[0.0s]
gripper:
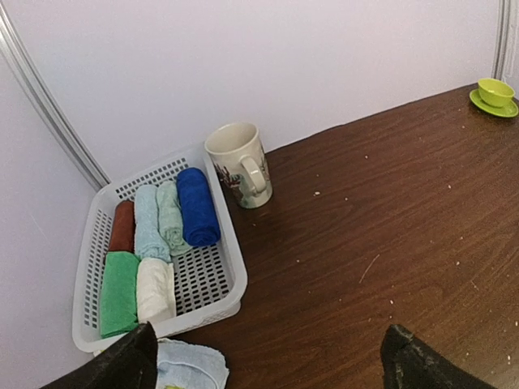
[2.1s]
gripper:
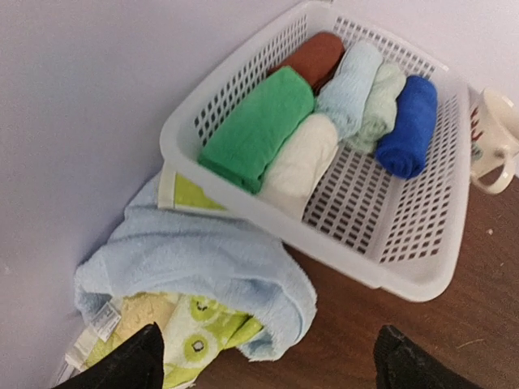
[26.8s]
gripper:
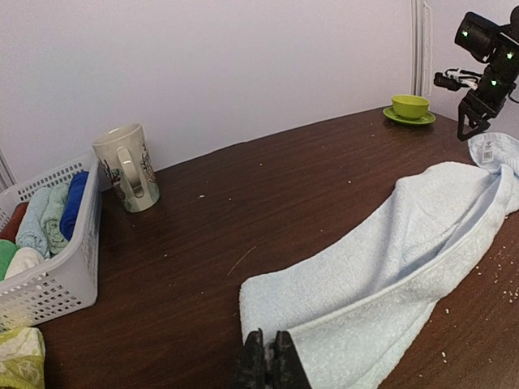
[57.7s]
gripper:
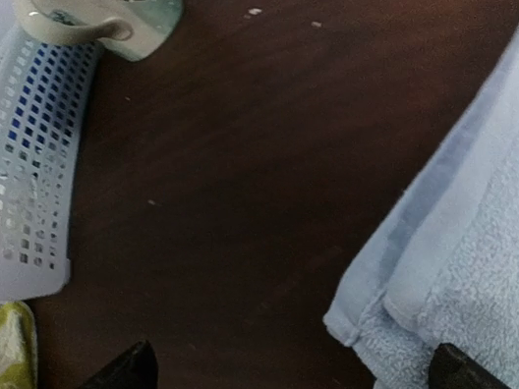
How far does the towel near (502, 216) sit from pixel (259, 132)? 0.120 m
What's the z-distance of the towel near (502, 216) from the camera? 0.085 m
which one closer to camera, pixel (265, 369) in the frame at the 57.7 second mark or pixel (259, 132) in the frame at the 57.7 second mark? pixel (265, 369) in the frame at the 57.7 second mark
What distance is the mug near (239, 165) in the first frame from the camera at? 0.418 m
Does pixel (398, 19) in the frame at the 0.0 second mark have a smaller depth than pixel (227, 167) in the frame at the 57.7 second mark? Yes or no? no
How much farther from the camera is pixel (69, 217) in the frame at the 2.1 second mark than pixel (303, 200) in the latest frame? 0.026 m
